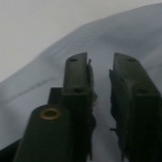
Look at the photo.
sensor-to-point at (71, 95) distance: 0.078 m
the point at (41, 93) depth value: 0.176 m
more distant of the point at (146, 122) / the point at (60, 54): The point at (60, 54)
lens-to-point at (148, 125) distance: 0.078 m
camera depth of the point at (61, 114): 0.072 m
